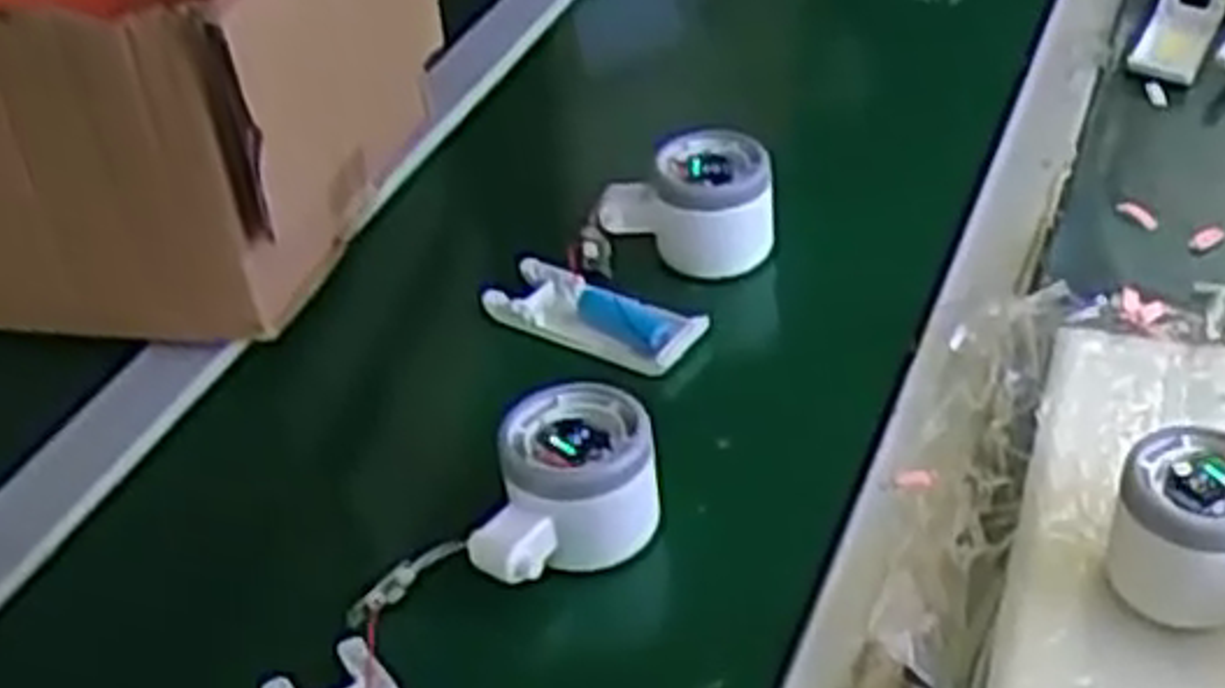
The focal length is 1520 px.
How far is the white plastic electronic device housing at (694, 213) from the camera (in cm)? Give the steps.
Edge pixels: (593, 216), (774, 216)
True size ~ 9.0 cm
Size in the image = 774 - 593 = 181 px
Depth = focal length * true size / size in the image = 1520 * 9.0 / 181 = 75.6 cm
